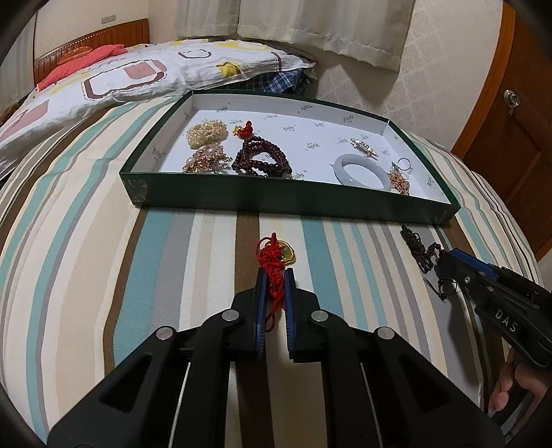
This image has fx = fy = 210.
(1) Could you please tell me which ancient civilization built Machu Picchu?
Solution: The Inca
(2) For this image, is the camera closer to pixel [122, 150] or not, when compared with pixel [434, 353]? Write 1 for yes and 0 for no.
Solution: 0
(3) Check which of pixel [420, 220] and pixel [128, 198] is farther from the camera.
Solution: pixel [420, 220]
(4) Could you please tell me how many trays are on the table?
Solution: One tray
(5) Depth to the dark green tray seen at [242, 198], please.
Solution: 15.3 cm
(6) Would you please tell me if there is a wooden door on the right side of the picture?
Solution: Yes, there is
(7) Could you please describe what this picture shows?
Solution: A black gripper is over a red stringy item on a striped surface, with a dark green and white tray of bracelets and other small items behind it and a bed in the background.
